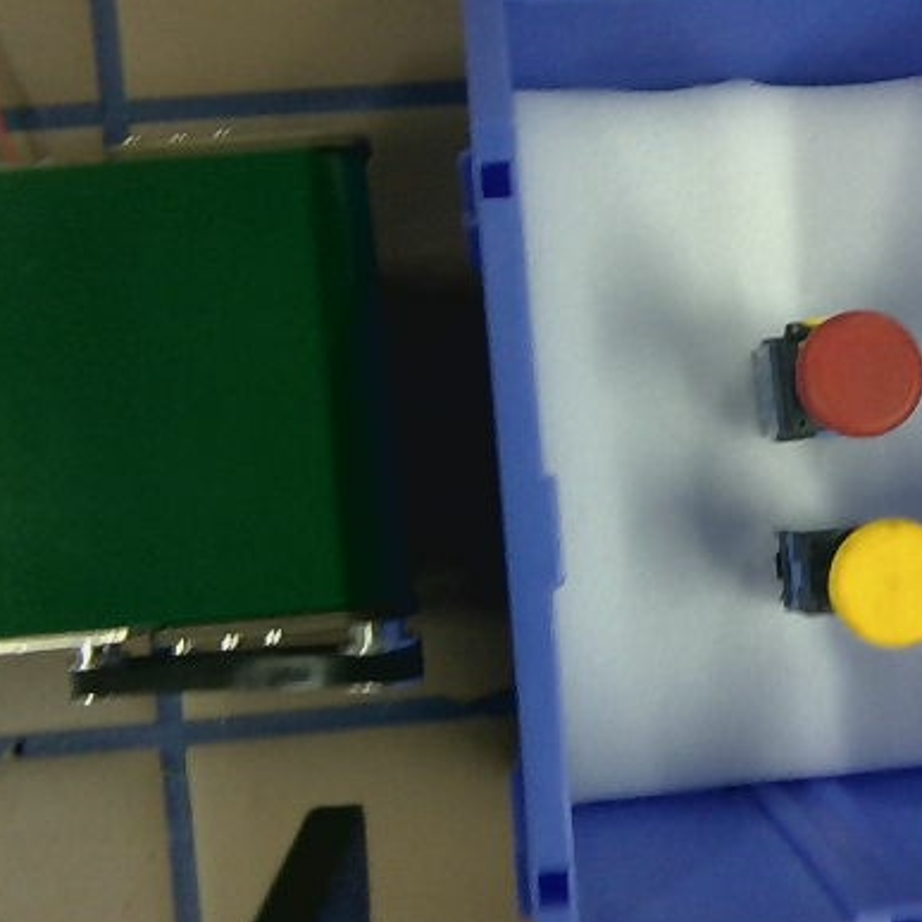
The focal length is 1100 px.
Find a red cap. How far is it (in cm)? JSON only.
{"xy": [858, 377], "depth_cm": 32.4}
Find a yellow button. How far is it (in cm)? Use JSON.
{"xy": [896, 582], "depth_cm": 32.4}
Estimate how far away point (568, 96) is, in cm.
39.9
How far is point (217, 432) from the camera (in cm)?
35.0
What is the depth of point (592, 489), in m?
0.397
